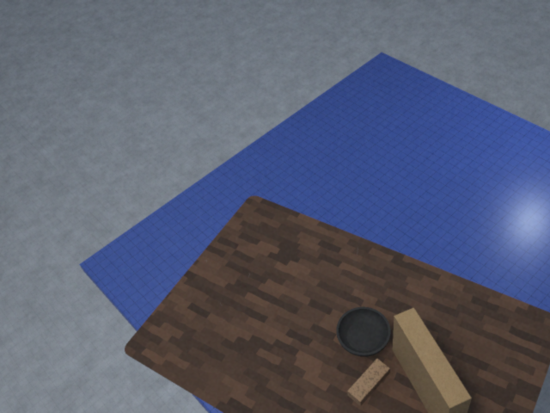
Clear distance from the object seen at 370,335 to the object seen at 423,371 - 0.8 centimeters
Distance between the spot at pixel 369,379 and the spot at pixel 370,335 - 8.4 centimeters
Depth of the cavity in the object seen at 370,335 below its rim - 1.9 centimeters
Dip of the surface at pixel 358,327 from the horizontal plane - 1°
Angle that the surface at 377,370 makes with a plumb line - 90°
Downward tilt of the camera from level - 48°
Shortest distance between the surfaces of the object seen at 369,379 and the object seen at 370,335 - 0.7 centimeters
